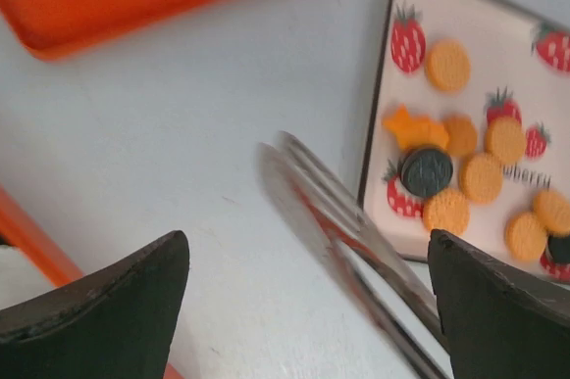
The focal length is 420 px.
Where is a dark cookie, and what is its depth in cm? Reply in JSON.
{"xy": [427, 170], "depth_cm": 35.8}
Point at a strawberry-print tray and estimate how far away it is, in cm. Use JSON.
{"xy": [544, 71], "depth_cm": 44.5}
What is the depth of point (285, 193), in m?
0.34
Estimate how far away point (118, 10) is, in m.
0.30
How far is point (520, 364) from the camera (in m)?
0.08
